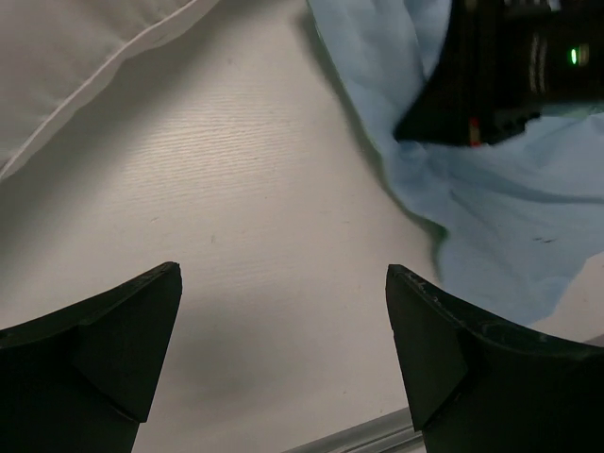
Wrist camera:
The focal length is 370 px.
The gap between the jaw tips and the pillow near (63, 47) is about 140 mm.
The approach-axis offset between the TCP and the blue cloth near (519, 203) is 196 mm.
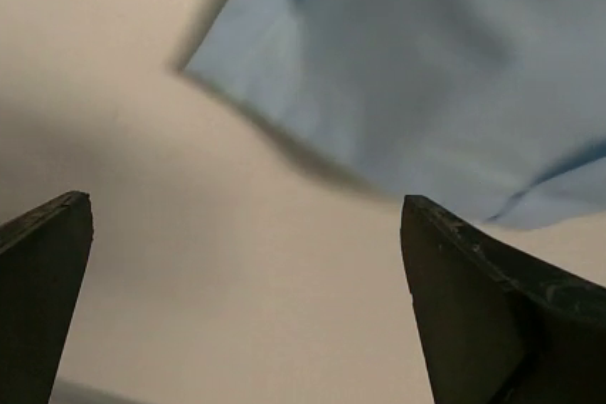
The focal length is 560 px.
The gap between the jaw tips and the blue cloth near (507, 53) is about 116 mm.
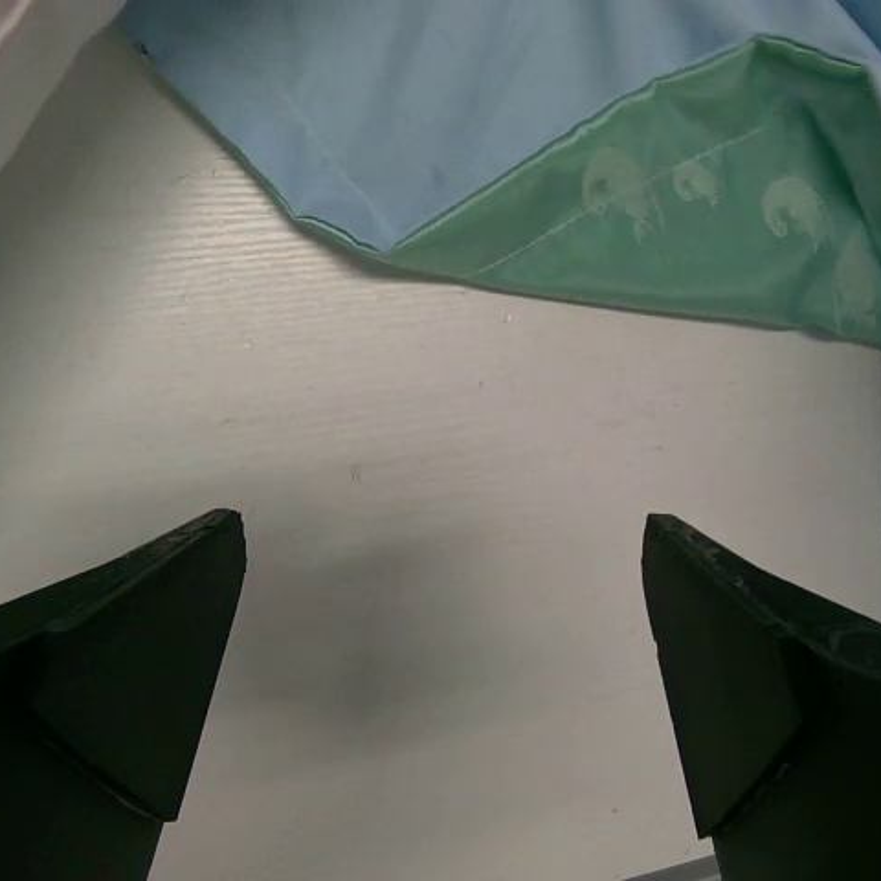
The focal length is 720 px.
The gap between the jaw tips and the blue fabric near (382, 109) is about 168 mm.
